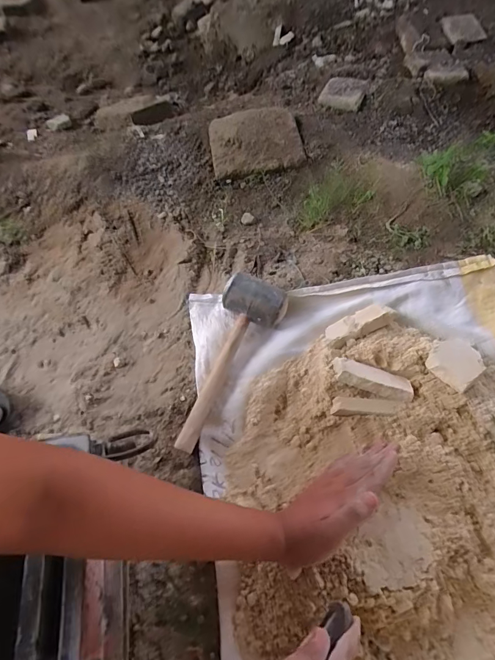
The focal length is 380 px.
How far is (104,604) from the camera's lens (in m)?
0.437

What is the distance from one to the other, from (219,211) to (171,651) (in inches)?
27.88

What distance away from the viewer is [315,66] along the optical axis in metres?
1.141

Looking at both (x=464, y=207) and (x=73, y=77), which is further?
(x=73, y=77)

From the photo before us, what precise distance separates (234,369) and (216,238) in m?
0.302

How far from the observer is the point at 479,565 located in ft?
1.392

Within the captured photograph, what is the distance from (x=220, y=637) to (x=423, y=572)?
23.6 centimetres

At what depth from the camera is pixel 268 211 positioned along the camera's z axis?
0.792m

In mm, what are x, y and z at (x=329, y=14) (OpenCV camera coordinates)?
(288, -1109, 1305)

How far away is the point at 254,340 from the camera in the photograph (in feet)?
2.057

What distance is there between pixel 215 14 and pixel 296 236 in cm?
155.7

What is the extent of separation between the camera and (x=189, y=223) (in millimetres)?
778

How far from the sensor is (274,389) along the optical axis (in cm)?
55.7

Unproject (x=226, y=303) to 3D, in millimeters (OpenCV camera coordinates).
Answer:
(-33, -43, 604)

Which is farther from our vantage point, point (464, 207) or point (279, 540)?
point (464, 207)

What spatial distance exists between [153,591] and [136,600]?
2.0 centimetres

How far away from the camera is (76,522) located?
0.305 m

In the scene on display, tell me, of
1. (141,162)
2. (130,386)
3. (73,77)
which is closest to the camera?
(130,386)

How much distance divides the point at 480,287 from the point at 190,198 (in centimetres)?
58.8

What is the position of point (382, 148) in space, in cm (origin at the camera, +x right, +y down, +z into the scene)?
(30.7, -41.2, 84.1)

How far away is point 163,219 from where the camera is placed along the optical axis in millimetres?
780

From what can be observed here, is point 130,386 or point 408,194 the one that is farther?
point 408,194

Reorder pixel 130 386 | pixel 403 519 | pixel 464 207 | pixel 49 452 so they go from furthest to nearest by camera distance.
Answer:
pixel 464 207
pixel 130 386
pixel 403 519
pixel 49 452
